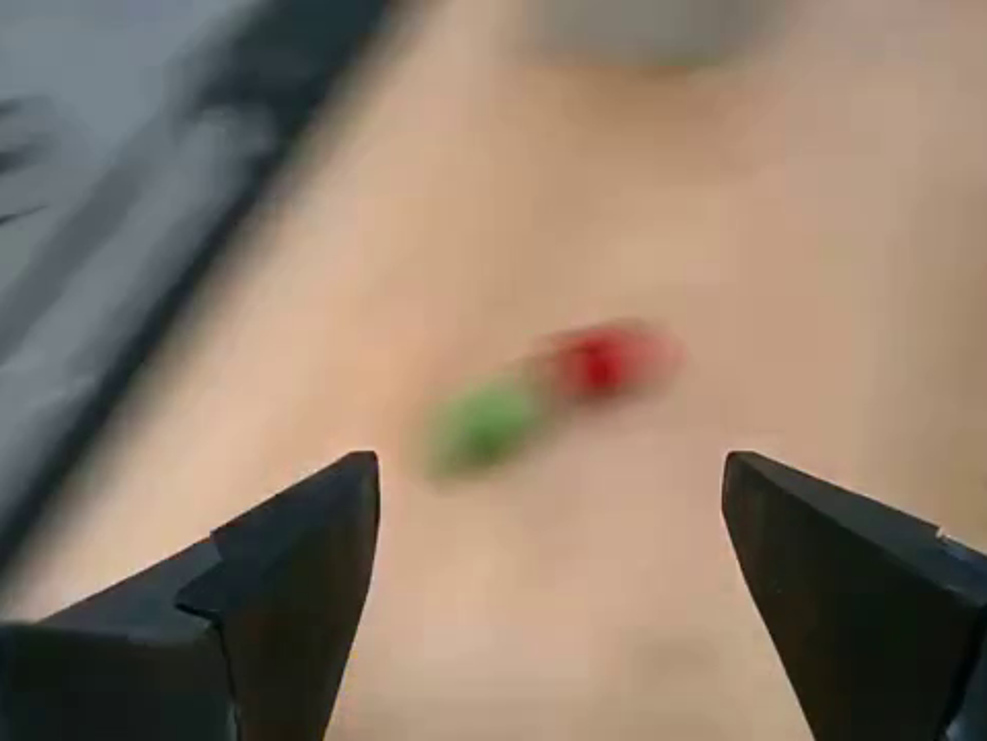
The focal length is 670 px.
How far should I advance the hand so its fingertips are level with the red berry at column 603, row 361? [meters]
Roughly 0.148 metres ahead of the tips.
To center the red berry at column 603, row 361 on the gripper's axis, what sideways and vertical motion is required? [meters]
Shift 0.031 metres to the right and 0.026 metres down.
